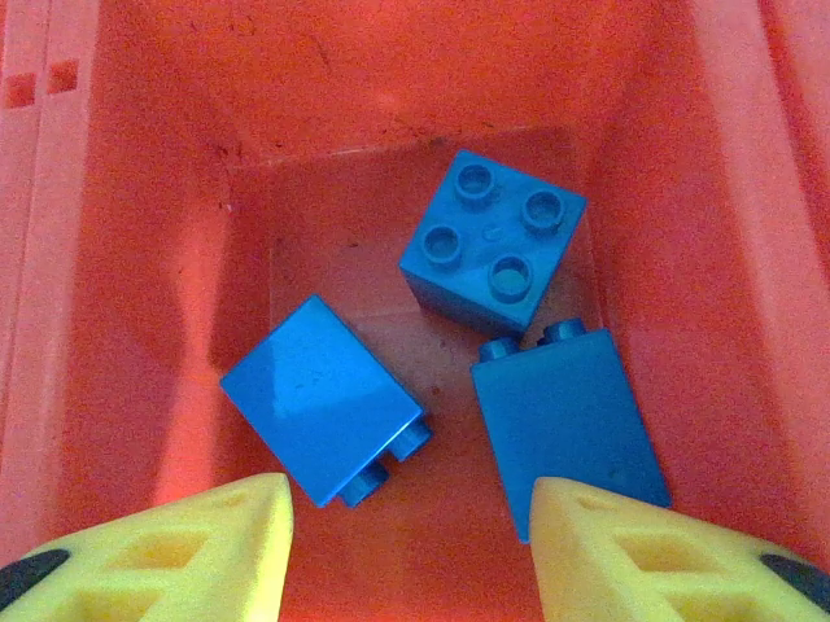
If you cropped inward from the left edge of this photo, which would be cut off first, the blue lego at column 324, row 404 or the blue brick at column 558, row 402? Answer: the blue lego
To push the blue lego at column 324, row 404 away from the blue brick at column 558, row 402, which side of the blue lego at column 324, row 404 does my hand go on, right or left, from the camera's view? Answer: right
